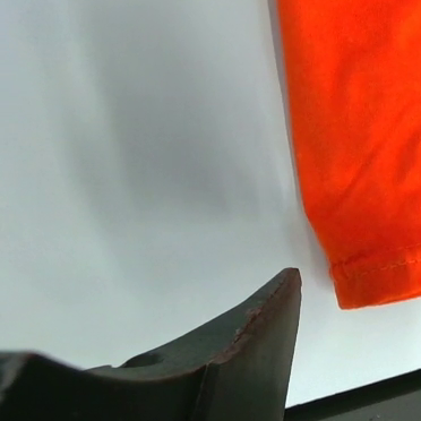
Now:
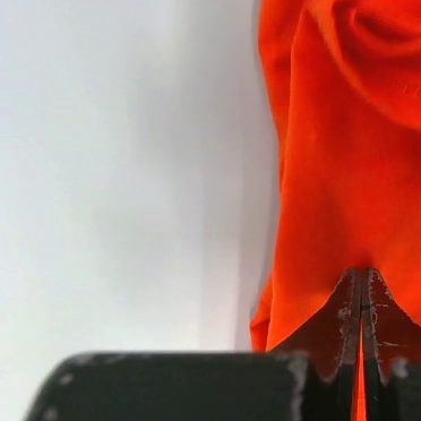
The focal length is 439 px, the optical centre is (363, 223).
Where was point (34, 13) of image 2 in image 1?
out of view
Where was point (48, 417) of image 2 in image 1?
on the gripper
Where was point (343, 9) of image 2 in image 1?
out of view
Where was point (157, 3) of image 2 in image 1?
out of view
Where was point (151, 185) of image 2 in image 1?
out of view
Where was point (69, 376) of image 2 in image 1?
on the gripper
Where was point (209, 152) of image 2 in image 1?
out of view
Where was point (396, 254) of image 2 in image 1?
out of view
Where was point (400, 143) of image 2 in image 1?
out of view
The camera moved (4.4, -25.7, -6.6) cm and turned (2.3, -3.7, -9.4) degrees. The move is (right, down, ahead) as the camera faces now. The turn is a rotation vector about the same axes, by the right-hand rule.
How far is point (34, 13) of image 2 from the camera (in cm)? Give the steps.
Match in image 1: out of view, so can't triangulate
Depth by eye ≈ 12.7 cm
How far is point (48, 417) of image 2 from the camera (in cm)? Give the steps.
Match in image 1: it moves with the camera, so can't triangulate
Depth by eye ≈ 3.1 cm
